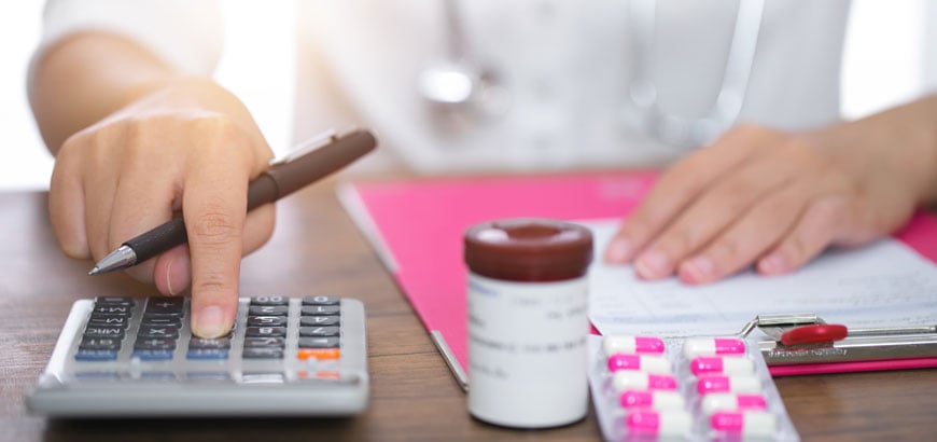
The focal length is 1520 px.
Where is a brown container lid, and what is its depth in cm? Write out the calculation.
Location: (529, 249)
Opposite edges: (465, 248), (591, 250)
Size in pixels = √((591 - 465)² + (250 - 248)²) = 126 px
Real size ≈ 3.7 cm
Depth = focal length · real size / size in pixels = 1520 · 3.7 / 126 = 44.6 cm
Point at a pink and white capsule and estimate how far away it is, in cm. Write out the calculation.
Location: (713, 346)
Opposite edges: (683, 347), (744, 346)
Size in pixels = √((744 - 683)² + (347 - 346)²) = 61 px
Real size ≈ 2.0 cm
Depth = focal length · real size / size in pixels = 1520 · 2.0 / 61 = 49.8 cm
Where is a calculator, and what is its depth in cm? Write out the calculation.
Location: (207, 370)
Opposite edges: (42, 373), (365, 354)
Size in pixels = √((365 - 42)² + (373 - 354)²) = 324 px
Real size ≈ 10.1 cm
Depth = focal length · real size / size in pixels = 1520 · 10.1 / 324 = 47.4 cm
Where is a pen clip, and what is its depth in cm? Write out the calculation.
Location: (306, 147)
Opposite edges: (270, 165), (336, 133)
Size in pixels = √((336 - 270)² + (165 - 133)²) = 73 px
Real size ≈ 2.9 cm
Depth = focal length · real size / size in pixels = 1520 · 2.9 / 73 = 60.4 cm
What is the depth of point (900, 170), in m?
0.692
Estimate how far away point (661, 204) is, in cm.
64.2
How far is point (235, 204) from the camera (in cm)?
52.6
